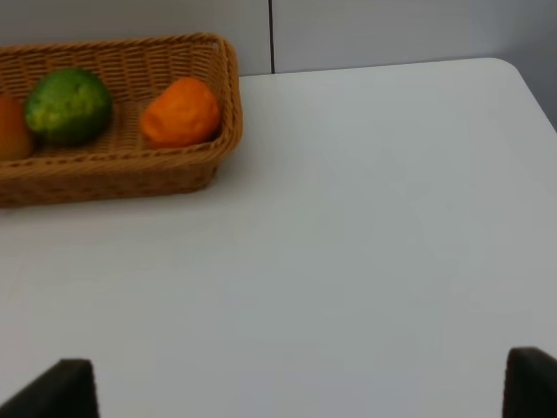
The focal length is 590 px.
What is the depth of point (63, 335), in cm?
45.1
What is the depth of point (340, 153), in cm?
59.5
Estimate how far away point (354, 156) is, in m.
0.591
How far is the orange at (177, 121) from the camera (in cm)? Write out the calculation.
Real size ≈ 7.2 cm
Opposite edges: (152, 145), (211, 91)
Apparent size = √((211 − 152)² + (145 − 91)²) = 80 px
Distance = focal length × real size ÷ apparent size = 590 × 7.2 ÷ 80 = 53.1 cm
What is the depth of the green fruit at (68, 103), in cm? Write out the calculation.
Real size ≈ 7.2 cm
Opposite edges: (68, 68), (68, 145)
Apparent size = 145 − 68 = 77 px
Distance = focal length × real size ÷ apparent size = 590 × 7.2 ÷ 77 = 55.2 cm
